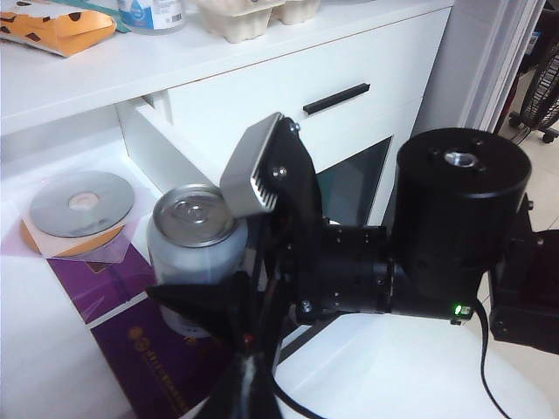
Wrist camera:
To carry something from the can at [196, 242] over to the disc at [82, 204], which direction in the camera image does the arm travel, left or right? left
After a left-right flip of the image, is the can at [196, 242] to the right or left of the disc at [82, 204]? left
